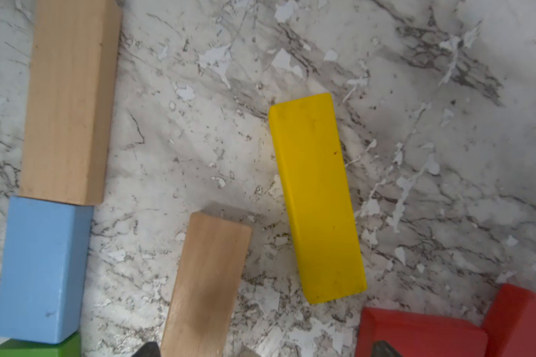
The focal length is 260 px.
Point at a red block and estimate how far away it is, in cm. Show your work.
Position in the image: (442, 343)
Endpoints: (357, 340), (483, 356)
Size in pixels = sqrt((483 - 357)^2 + (356 - 340)^2) = 127 px
True size: about 6.3 cm
Depth = focal length * true size / size in pixels = 260 * 6.3 / 127 = 12.9 cm
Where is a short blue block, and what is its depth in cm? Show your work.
Position in the image: (48, 228)
Endpoints: (34, 341), (51, 201)
Size in pixels = sqrt((51 - 34)^2 + (341 - 201)^2) = 141 px
True size: about 6.0 cm
Depth = focal length * true size / size in pixels = 260 * 6.0 / 141 = 11.1 cm
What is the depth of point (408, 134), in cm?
13.8
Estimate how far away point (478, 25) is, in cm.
13.7
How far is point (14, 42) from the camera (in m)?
0.123
